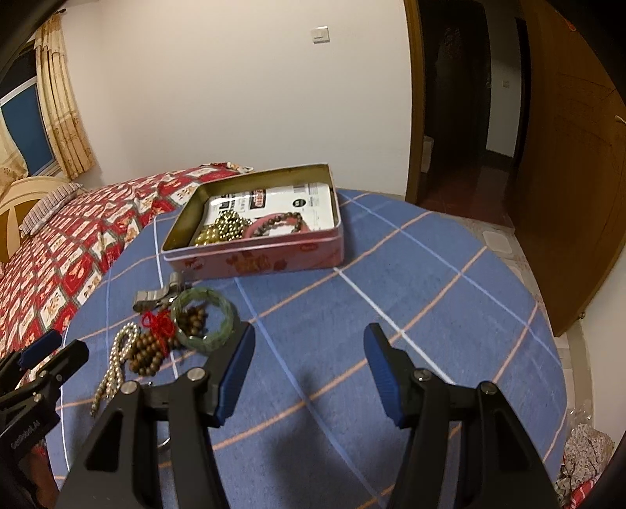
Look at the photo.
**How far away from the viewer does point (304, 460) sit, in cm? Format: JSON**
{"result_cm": 11.9}

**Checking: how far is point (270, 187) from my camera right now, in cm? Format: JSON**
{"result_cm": 33.8}

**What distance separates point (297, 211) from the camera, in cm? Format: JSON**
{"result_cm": 31.5}

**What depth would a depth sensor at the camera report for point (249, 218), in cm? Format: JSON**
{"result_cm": 31.9}

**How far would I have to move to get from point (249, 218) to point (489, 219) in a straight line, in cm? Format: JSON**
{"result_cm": 159.6}

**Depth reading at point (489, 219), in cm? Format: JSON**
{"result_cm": 122.1}

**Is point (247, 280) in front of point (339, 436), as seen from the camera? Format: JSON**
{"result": false}

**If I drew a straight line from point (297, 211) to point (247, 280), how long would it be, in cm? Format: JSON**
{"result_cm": 12.3}

